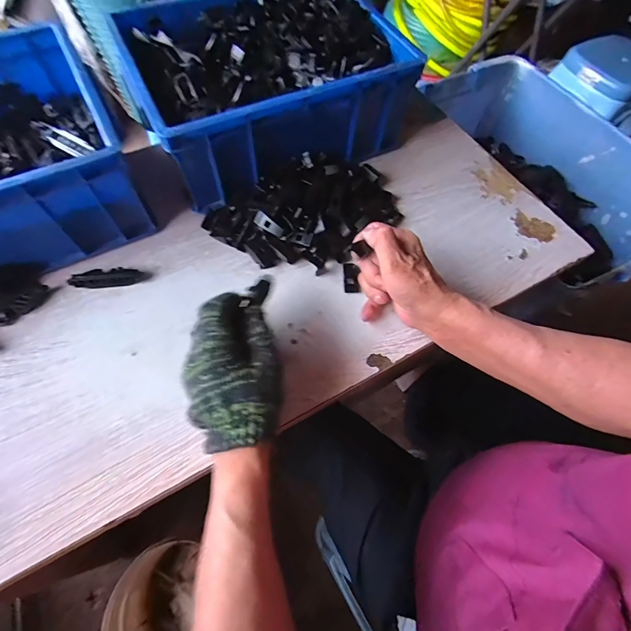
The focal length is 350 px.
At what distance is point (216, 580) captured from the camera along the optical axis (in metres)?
0.263

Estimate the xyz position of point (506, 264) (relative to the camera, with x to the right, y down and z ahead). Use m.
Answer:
(0.250, -0.067, 0.454)

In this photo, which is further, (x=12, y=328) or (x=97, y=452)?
(x=12, y=328)

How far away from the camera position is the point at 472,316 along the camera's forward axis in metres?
0.337

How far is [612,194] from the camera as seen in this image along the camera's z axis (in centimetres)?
69.8

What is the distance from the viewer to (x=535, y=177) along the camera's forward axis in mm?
752

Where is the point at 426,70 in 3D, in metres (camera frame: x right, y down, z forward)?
(0.563, -1.235, 1.750)

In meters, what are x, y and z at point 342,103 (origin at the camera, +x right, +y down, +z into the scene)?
(0.033, -0.261, 0.426)

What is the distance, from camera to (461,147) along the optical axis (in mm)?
550

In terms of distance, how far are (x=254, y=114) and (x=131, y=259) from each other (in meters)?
0.227

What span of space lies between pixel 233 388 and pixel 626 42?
1.867 metres

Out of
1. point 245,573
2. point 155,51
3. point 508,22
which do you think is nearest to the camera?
point 245,573

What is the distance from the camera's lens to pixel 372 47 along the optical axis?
46.1 centimetres

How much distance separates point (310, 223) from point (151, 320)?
8.73 inches

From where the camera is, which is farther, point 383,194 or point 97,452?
point 383,194

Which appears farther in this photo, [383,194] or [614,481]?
[383,194]

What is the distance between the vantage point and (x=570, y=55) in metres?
1.192

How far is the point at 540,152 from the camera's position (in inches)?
31.48

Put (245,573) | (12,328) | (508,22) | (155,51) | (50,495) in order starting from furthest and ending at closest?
(508,22) > (155,51) > (12,328) > (50,495) > (245,573)

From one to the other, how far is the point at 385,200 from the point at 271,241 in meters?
0.174

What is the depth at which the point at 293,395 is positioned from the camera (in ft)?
1.198

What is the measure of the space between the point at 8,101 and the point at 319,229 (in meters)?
0.437

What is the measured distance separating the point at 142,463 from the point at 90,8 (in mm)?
1478
